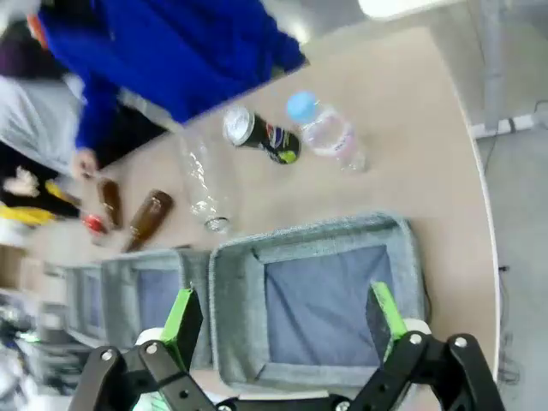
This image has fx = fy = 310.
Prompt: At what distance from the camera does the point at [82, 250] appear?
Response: The z-distance from the camera to the point at [82, 250] is 95.0 centimetres.

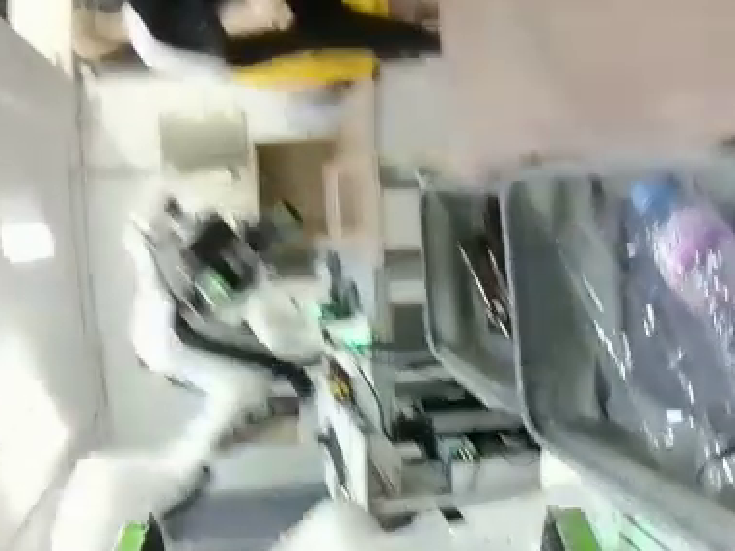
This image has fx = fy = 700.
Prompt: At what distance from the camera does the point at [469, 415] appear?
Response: The z-distance from the camera to the point at [469, 415] is 260.2 centimetres.

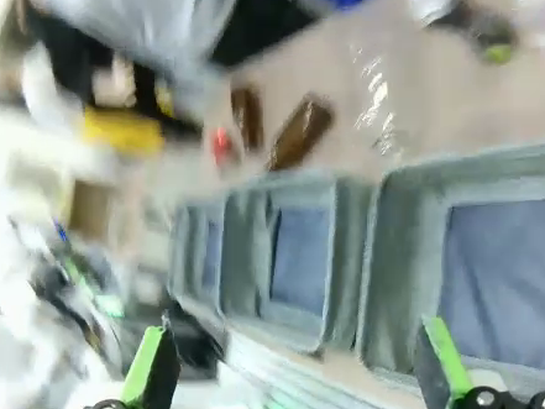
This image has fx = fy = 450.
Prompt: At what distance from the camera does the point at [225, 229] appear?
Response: The z-distance from the camera to the point at [225, 229] is 76.9 centimetres.

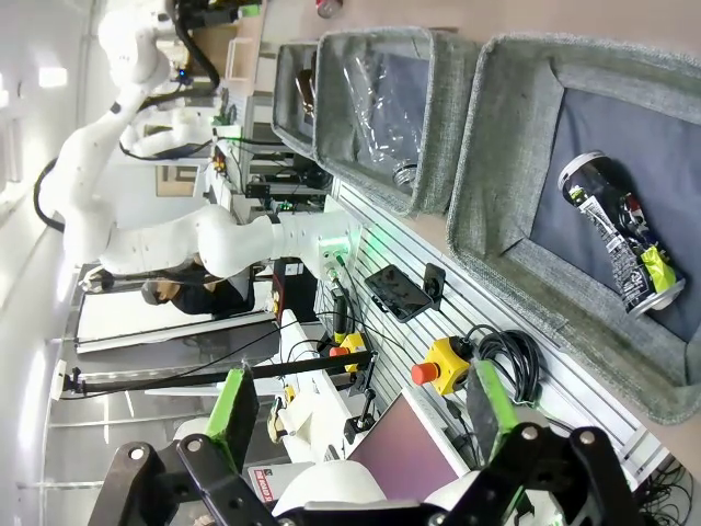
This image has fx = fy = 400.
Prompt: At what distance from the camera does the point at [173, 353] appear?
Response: The z-distance from the camera to the point at [173, 353] is 361.3 centimetres.

